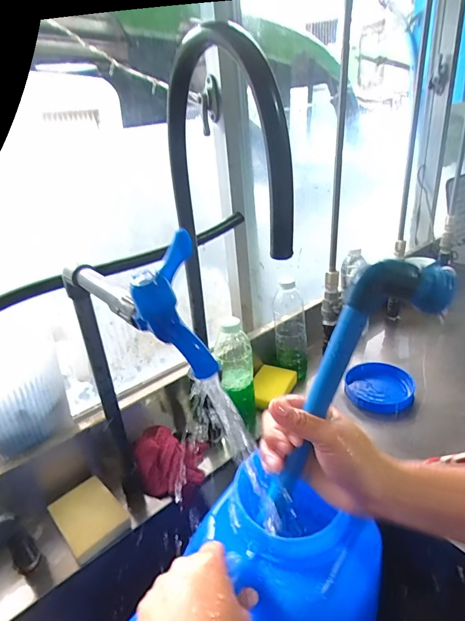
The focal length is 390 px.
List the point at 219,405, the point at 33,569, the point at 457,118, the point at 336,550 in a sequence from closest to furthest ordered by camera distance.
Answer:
the point at 219,405, the point at 336,550, the point at 33,569, the point at 457,118

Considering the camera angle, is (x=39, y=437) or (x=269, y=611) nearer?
(x=269, y=611)

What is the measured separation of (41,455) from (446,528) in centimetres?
49.4

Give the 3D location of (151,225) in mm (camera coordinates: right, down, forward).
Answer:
(-142, -148, 685)

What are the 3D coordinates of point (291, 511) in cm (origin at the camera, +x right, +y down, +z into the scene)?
(5.3, 17.9, 35.0)

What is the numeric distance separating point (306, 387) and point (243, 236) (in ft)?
1.08

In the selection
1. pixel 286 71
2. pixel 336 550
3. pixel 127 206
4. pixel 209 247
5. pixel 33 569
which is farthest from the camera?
pixel 286 71

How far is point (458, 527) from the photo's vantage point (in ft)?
0.99

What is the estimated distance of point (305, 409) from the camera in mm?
325

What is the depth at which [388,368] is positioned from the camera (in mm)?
758

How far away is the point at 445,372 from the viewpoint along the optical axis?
0.75 metres

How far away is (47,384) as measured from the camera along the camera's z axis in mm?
541

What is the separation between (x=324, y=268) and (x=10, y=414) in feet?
2.52

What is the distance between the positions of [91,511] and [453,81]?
123.0 centimetres

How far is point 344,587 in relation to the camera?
0.37m

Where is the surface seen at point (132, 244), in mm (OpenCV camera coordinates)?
(-173, -115, 680)

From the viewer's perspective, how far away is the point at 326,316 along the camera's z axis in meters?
0.77

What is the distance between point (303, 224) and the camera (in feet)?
3.03

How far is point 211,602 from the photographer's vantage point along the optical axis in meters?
0.28

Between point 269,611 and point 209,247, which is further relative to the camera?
point 209,247

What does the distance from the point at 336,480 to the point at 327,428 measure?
4.2 cm

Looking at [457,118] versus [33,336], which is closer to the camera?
[33,336]
